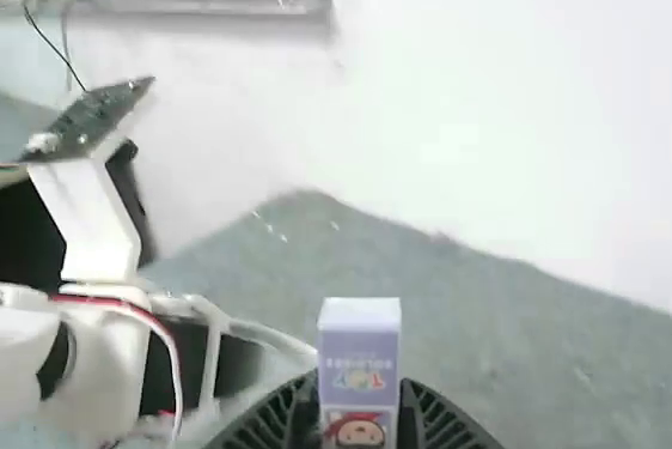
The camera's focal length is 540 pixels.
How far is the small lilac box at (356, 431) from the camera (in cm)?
12.2
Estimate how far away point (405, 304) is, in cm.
52.4
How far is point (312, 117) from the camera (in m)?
0.705
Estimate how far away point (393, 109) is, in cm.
61.0
